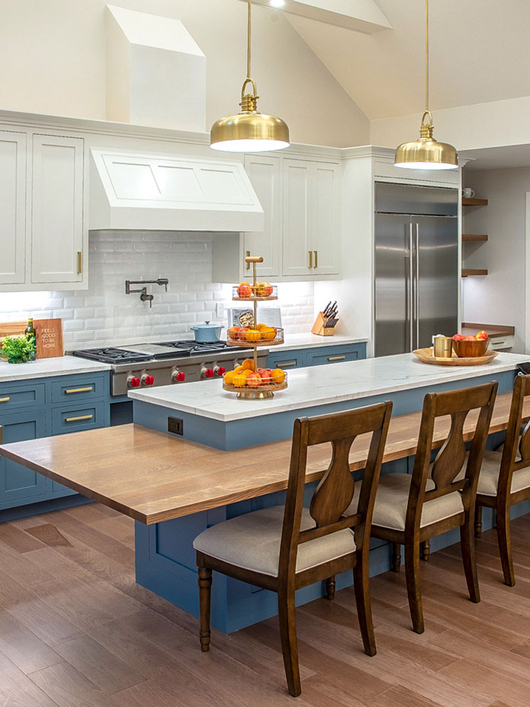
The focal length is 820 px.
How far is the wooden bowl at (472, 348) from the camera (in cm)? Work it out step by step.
Edges: (453, 348), (487, 348)
Real size: about 21.2 cm
Apparent size = 487 - 453 = 34 px
Depth = focal length * real size / apparent size = 820 * 21.2 / 34 = 511.3 cm
